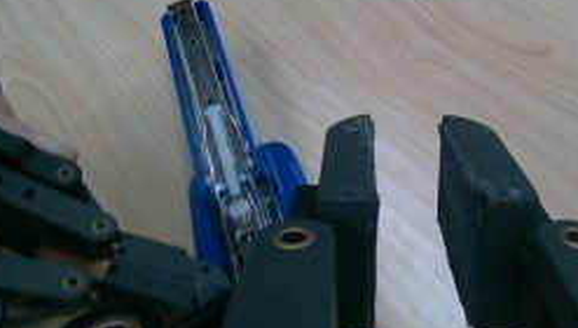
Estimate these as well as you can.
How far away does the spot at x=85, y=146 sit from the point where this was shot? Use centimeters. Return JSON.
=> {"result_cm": 27.7}
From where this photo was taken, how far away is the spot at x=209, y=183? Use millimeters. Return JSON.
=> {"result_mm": 202}
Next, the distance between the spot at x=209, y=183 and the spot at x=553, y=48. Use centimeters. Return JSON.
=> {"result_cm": 17.5}
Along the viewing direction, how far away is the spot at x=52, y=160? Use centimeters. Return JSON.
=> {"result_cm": 18.0}
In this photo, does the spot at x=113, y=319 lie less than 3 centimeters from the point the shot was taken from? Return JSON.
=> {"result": false}
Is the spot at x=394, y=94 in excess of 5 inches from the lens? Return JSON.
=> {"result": true}
